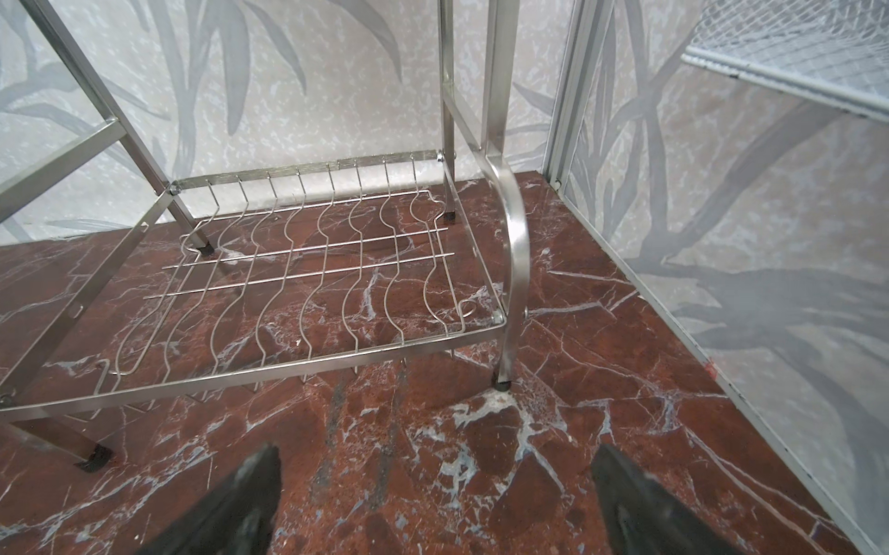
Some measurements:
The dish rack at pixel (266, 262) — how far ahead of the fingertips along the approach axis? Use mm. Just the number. 281
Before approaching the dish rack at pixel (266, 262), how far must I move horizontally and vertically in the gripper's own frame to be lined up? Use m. left by 0.204, down by 0.063
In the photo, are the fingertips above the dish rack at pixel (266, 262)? no
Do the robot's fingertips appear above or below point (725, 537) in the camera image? above
